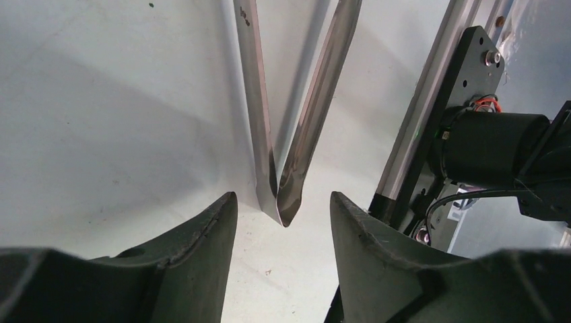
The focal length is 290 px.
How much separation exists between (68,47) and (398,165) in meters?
0.224

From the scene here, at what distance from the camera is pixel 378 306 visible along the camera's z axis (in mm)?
70

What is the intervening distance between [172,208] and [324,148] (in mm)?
102

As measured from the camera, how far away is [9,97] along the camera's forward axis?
109mm

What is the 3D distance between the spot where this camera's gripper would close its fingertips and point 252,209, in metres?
0.034

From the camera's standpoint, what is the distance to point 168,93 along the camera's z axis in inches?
5.45

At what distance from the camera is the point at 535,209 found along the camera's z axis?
0.189m

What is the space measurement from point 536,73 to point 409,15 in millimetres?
227

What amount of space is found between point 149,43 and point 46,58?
0.039 m

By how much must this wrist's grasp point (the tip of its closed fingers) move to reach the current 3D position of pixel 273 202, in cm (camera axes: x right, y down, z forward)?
(-0.6, 0.6, 2.5)

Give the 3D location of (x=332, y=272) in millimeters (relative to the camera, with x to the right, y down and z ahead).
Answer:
(35, 86, 225)

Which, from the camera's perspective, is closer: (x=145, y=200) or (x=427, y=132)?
(x=145, y=200)

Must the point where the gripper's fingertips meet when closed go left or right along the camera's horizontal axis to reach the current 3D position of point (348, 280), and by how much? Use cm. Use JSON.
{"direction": "right", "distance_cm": 2.4}

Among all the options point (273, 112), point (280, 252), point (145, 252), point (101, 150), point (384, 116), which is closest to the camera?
point (145, 252)

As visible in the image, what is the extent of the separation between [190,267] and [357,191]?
0.550ft

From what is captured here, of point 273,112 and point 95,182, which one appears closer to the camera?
point 95,182

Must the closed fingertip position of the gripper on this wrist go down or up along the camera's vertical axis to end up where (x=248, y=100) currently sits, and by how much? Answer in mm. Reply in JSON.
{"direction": "up", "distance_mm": 52}

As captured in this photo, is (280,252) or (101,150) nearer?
(101,150)

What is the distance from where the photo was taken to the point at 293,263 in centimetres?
20.2

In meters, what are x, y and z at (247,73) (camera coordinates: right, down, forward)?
(-0.022, -0.048, 0.155)

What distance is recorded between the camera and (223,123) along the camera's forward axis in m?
0.156

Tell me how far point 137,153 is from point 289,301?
14.6cm

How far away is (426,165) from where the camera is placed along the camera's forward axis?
240mm

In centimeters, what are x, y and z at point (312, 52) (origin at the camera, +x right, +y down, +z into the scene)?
(1.5, -6.7, 17.6)

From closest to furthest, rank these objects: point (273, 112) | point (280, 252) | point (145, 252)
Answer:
point (145, 252), point (273, 112), point (280, 252)

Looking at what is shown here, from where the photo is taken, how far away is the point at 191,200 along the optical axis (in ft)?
0.507

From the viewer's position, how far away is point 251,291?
0.614 ft
